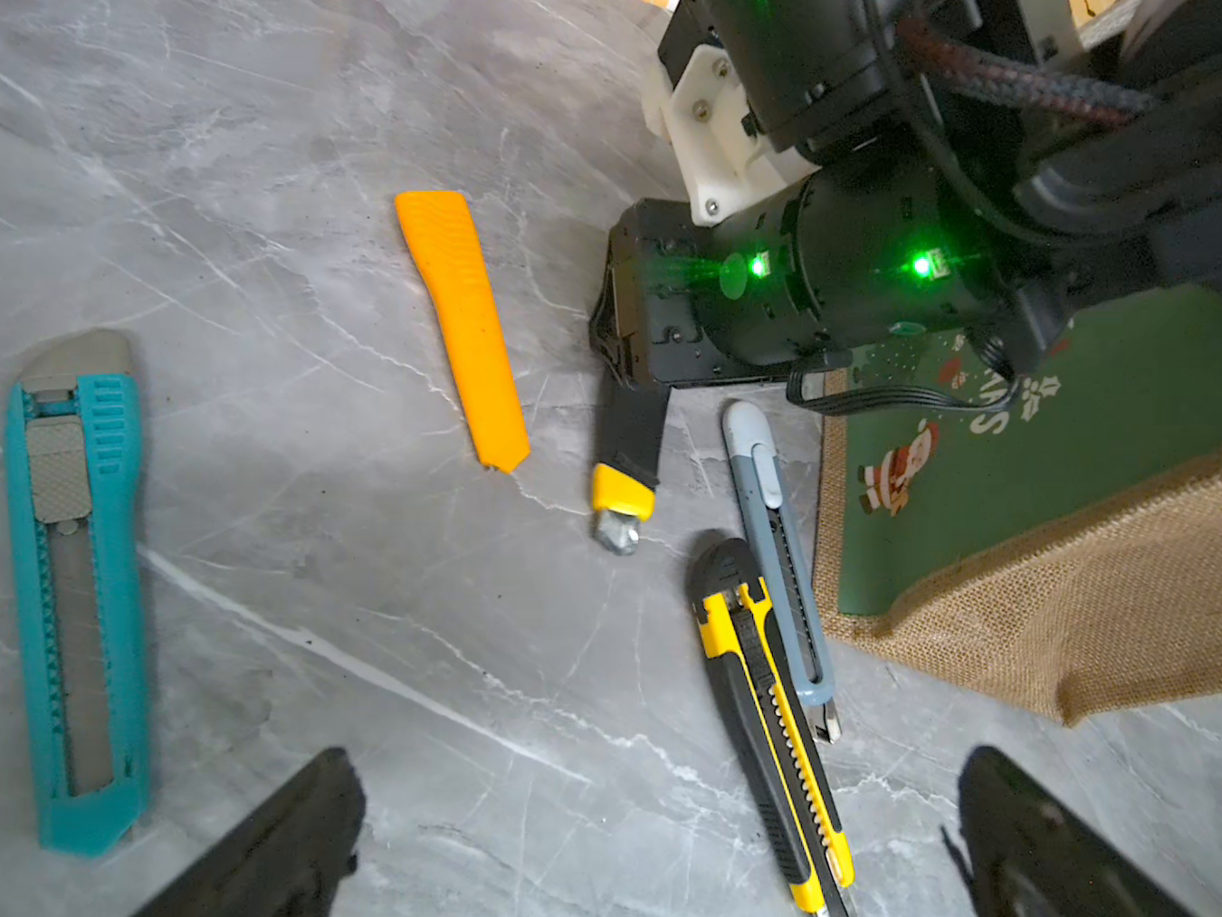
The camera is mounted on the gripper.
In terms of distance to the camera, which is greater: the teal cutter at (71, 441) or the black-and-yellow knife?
black-and-yellow knife

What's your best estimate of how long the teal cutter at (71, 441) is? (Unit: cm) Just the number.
15

